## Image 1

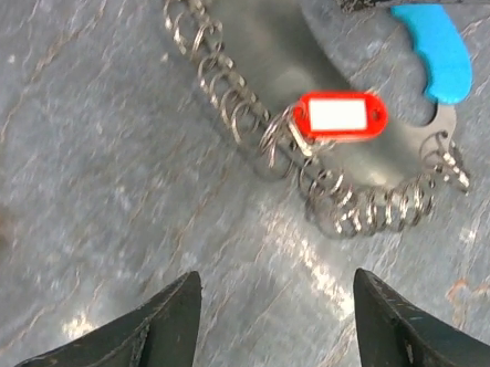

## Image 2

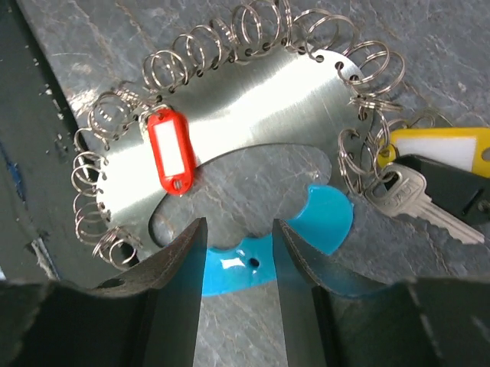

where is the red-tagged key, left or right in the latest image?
left
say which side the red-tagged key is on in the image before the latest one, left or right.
right
